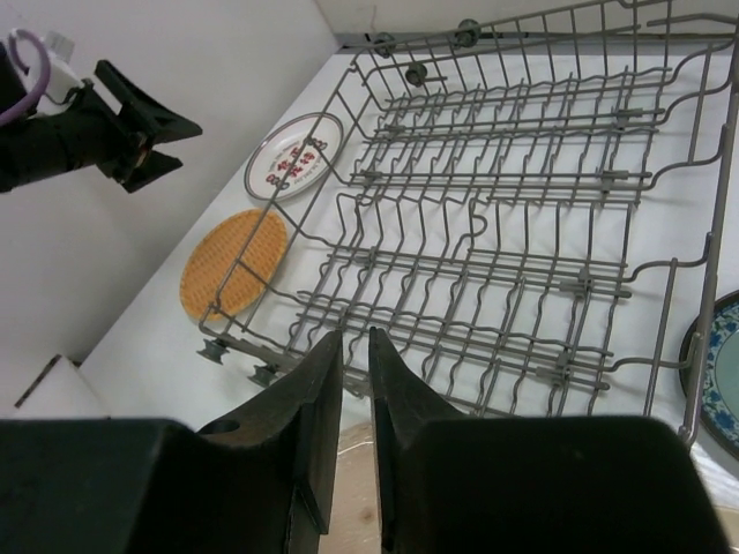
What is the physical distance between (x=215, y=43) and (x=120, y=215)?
0.309m

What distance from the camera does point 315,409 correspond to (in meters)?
0.087

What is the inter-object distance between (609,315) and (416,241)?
216 mm

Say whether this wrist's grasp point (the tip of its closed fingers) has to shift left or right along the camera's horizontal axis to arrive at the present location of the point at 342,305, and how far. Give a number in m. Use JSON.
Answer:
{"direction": "left", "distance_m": 0.028}

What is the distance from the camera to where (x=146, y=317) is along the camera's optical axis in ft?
2.221

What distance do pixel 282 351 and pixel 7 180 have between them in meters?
0.304

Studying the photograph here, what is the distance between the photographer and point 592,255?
41.7 centimetres

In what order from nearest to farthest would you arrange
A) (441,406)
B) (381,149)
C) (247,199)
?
(441,406) → (381,149) → (247,199)

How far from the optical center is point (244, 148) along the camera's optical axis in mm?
808

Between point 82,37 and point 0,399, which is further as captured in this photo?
point 0,399

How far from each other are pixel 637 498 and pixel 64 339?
83.1 cm

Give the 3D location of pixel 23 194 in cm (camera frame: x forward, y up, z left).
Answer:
(60.1, 11.4, 46.4)

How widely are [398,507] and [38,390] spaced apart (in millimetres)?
821

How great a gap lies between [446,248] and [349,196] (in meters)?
0.158

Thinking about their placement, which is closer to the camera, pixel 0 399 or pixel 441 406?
pixel 441 406

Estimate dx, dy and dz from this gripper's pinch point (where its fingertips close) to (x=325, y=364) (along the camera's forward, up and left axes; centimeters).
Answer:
(-4.0, -0.1, 0.6)

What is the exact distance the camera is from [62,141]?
42.2 cm

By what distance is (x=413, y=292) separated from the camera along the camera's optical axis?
0.484 metres

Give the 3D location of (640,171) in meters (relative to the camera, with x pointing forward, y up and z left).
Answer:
(0.439, 0.106, -0.261)

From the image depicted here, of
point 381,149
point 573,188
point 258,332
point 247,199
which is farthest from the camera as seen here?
point 247,199

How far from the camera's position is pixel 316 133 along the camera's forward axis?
2.371ft

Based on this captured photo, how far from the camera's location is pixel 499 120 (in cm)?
55.8

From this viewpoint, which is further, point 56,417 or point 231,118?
point 231,118

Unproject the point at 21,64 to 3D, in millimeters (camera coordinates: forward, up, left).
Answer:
(407, 195, 315)

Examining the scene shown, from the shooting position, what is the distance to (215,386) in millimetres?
542

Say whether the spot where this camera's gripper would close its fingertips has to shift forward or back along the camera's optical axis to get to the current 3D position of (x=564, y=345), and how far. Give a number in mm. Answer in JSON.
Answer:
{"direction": "forward", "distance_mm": 234}

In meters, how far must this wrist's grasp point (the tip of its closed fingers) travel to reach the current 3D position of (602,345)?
0.298
